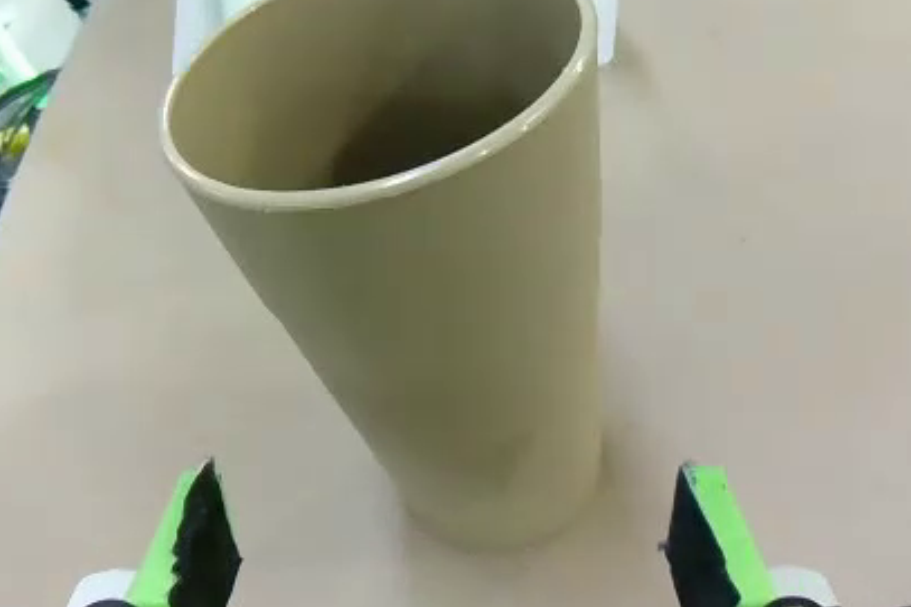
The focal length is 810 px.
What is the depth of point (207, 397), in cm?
30.6
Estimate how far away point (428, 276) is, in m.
0.14
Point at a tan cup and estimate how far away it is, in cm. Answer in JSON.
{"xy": [383, 135], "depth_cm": 20.5}
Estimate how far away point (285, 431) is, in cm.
28.7
